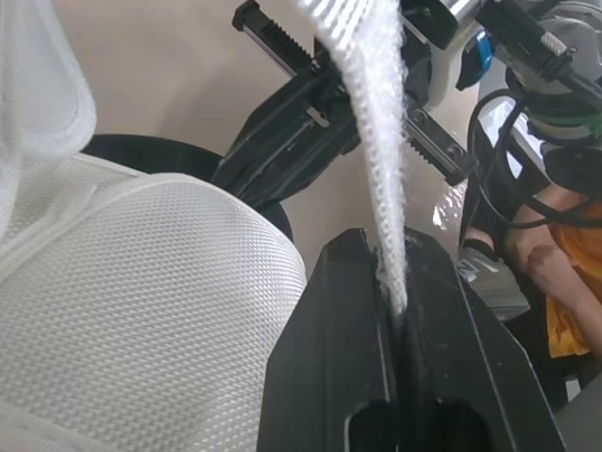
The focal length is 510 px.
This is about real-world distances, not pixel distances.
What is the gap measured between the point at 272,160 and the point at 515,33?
8.8cm

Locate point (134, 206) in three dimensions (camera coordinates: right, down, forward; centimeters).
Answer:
(-4.0, -0.5, 12.6)

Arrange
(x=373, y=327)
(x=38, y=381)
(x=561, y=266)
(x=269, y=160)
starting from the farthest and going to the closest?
(x=561, y=266)
(x=269, y=160)
(x=38, y=381)
(x=373, y=327)

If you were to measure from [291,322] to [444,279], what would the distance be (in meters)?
0.022

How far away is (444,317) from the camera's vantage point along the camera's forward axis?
64mm

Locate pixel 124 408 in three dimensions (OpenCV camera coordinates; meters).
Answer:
(-0.031, 0.032, 0.091)

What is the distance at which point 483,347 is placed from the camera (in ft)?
0.202

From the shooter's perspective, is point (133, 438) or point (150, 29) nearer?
point (133, 438)

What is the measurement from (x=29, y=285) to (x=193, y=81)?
194 millimetres

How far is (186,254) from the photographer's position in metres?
0.123

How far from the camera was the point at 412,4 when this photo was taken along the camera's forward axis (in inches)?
6.12

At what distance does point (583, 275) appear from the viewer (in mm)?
889

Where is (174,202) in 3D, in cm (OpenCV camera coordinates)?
(-3.2, -0.6, 13.4)

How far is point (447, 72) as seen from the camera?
0.180m

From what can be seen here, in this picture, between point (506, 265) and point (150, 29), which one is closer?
point (150, 29)

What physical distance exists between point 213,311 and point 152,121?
0.491ft

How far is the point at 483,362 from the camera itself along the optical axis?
0.060 meters

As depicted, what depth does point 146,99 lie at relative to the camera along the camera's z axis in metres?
0.246

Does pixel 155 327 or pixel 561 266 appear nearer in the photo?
pixel 155 327

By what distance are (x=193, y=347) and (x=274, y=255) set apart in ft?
0.143

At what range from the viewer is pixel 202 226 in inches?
5.22

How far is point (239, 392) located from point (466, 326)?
0.180 feet

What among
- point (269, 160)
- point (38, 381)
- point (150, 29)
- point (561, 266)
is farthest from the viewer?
point (561, 266)
